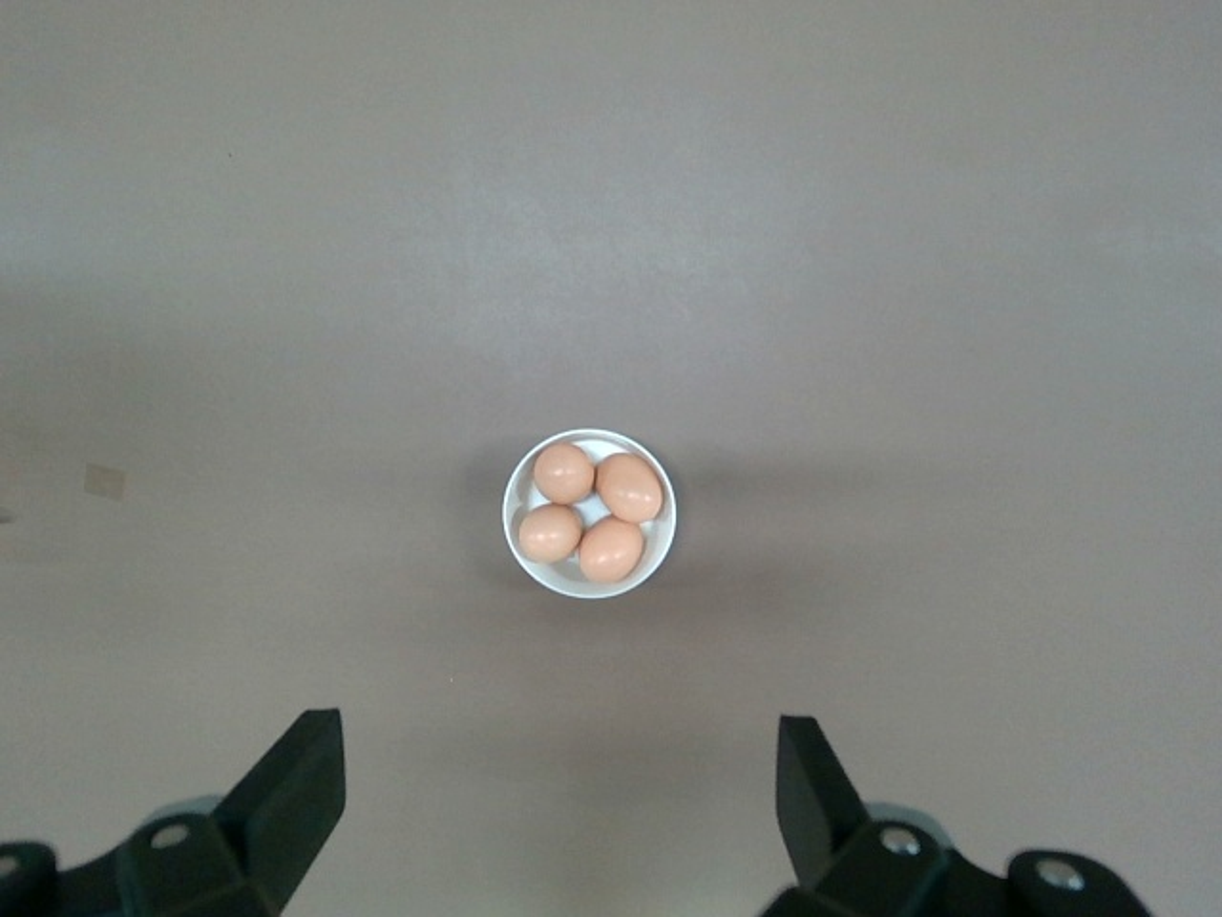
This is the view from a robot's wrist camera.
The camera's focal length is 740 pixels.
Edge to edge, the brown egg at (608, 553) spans 4.4 cm.
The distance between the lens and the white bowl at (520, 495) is 52.3 cm.
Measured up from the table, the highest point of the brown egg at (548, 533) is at 5.3 cm.
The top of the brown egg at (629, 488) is 4.8 cm above the table.
